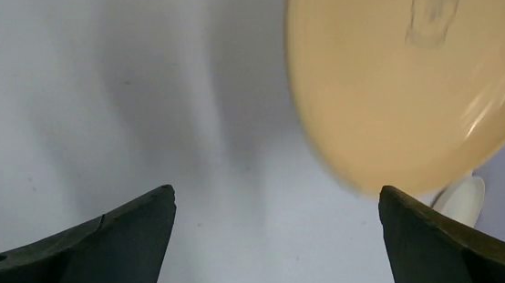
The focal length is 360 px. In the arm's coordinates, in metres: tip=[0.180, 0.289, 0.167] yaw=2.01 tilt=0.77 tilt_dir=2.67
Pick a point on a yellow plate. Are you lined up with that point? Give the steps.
Yellow plate: at (429, 40)
Going straight down, the gripper lands at: (153, 103)
Gap right in the image ≈ 0.102 m
Gap up in the image ≈ 0.052 m
Image right, in the arm's axes = (cos(yaw), sin(yaw)) = (cos(2.01), sin(2.01)) = (-0.425, 0.905)
Image up, in the arm's axes = (-sin(yaw), cos(yaw)) = (-0.905, -0.425)
Move = gap right · image right + gap up · image up = 0.102 · (-0.425, 0.905) + 0.052 · (-0.905, -0.425) = (-0.090, 0.070) m
New position = tip + move = (0.180, 0.289) + (-0.090, 0.070) = (0.090, 0.359) m
Distance to move = √((-0.090)² + 0.070²) = 0.114 m
Lined up (within 0.02 m)? 0.114 ≥ 0.02, so no
